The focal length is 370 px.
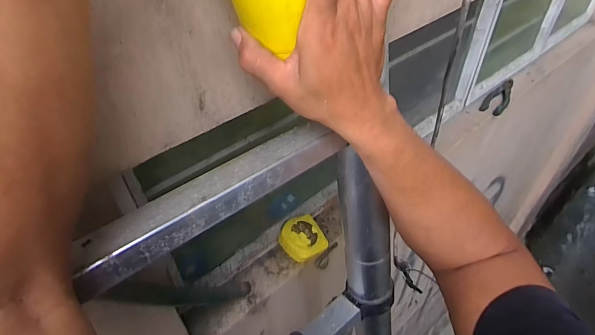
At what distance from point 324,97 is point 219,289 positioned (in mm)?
477

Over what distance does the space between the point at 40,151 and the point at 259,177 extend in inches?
6.88

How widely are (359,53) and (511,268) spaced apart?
26.3 cm

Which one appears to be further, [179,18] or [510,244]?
[510,244]

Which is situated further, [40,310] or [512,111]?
[512,111]

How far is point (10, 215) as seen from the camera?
16.4 centimetres

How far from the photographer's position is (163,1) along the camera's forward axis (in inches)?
10.86

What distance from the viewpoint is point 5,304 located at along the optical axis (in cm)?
17.9

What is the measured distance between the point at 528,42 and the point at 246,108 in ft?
3.841

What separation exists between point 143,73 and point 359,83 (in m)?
0.173

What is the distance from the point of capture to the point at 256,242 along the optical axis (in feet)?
2.275

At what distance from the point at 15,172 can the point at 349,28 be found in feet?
0.732

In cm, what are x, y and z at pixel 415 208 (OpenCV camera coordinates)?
(11.9, 4.2, 37.2)

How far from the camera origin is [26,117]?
6.28 inches

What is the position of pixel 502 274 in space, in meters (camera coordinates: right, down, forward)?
(0.201, 0.105, 0.363)

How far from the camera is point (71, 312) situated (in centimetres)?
20.4

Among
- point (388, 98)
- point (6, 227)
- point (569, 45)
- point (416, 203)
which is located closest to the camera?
point (6, 227)

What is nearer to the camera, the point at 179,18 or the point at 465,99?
the point at 179,18

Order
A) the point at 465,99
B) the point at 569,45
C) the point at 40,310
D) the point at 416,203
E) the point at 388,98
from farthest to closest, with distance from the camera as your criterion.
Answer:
1. the point at 569,45
2. the point at 465,99
3. the point at 416,203
4. the point at 388,98
5. the point at 40,310

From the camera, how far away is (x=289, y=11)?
0.264 meters

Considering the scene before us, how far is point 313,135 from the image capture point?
35.4cm

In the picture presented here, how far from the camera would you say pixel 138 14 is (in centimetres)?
26.9

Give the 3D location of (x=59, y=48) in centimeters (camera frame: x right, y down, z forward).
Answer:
(-10.9, -5.4, 16.8)
